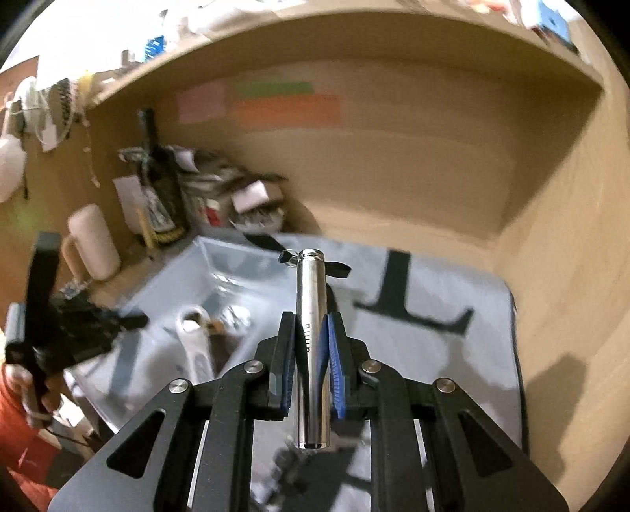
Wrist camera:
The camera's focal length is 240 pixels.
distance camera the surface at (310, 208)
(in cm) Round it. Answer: 48 cm
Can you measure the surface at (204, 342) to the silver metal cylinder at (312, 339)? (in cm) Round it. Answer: 18 cm
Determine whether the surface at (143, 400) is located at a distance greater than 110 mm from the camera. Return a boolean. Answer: true
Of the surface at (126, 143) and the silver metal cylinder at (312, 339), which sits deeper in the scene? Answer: the surface at (126, 143)
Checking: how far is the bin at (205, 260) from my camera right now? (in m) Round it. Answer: 0.34 m
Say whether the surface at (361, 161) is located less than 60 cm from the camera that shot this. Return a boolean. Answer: true
